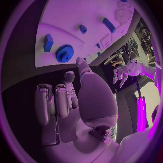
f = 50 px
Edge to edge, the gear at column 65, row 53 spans 5.8 centimeters.
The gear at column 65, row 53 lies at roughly 12.0 centimeters from the camera.
